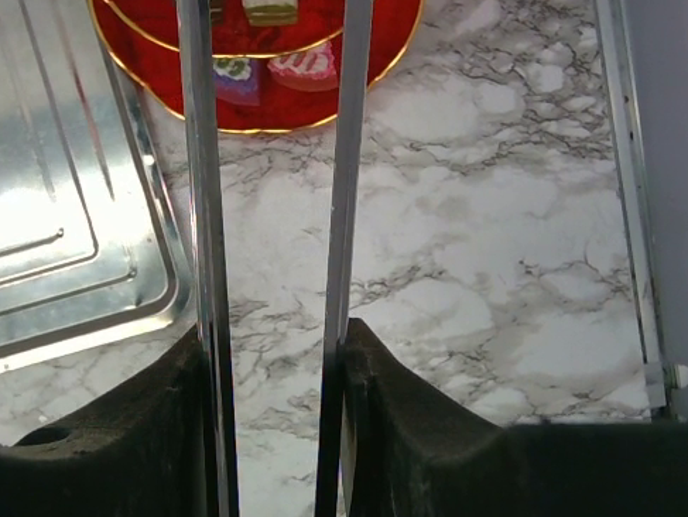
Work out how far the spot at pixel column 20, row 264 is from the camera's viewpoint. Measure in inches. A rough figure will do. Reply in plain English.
From the viewpoint of this photo, the spot at pixel column 20, row 264 is 16 inches away.
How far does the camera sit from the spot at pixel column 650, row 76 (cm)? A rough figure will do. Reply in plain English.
The spot at pixel column 650, row 76 appears at a camera distance of 45 centimeters.
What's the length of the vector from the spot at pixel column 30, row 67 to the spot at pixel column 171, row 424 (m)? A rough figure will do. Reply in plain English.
The distance from the spot at pixel column 30, row 67 to the spot at pixel column 171, row 424 is 0.41 meters.
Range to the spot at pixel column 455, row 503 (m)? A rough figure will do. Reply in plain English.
Seen from the camera, the spot at pixel column 455, row 503 lies at a depth of 0.05 meters.
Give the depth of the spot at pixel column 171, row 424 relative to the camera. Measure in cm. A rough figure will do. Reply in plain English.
Measured from the camera, the spot at pixel column 171, row 424 is 9 centimeters away.
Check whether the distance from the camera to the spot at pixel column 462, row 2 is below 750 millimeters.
yes
